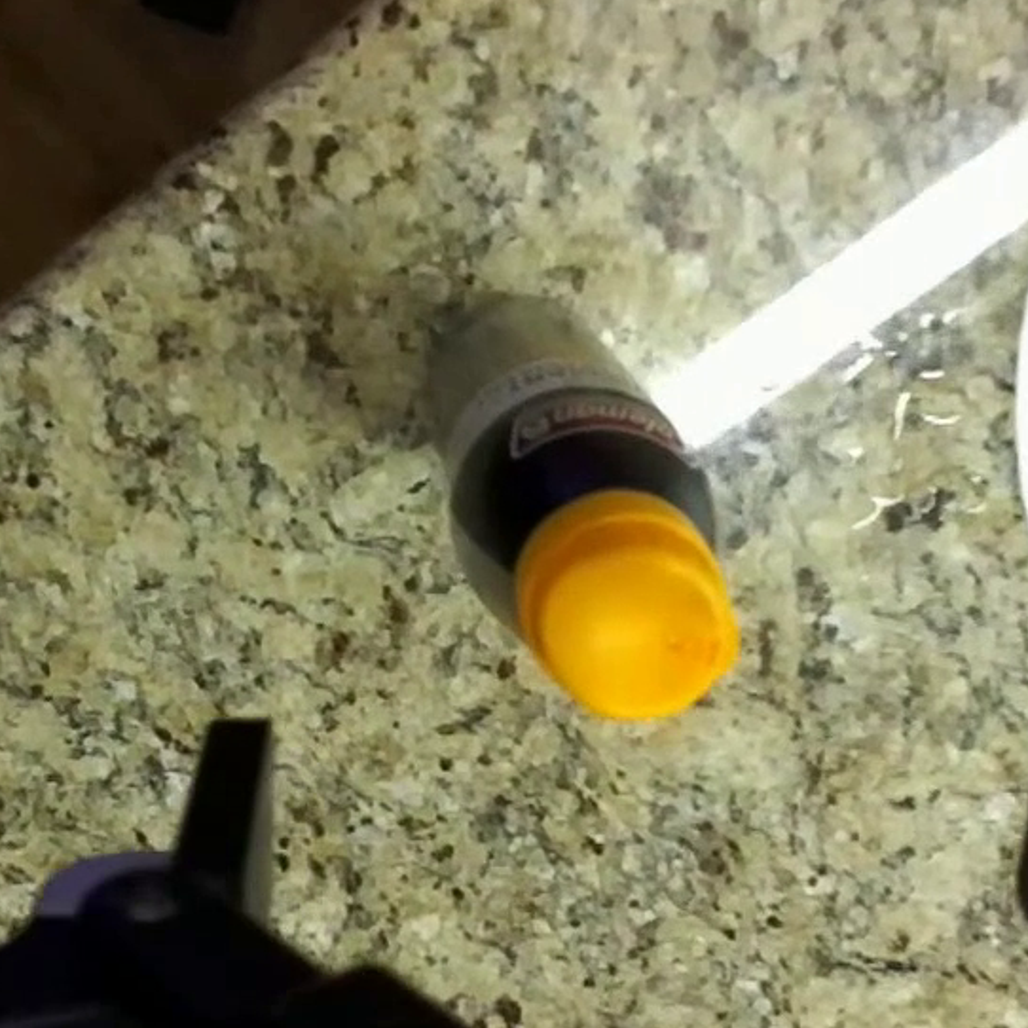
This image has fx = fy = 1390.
**Could you tell me whether the yellow lid would fit into a gap 50 millimetres wide? Answer yes or no.**
Yes

**the depth at the bottle? Use a full sentence.**
The distance between the lens and the bottle is 238 millimetres.

**What's the camera depth reading for the yellow lid? Use a full sentence.**
The picture puts the yellow lid at a depth of 217 millimetres.

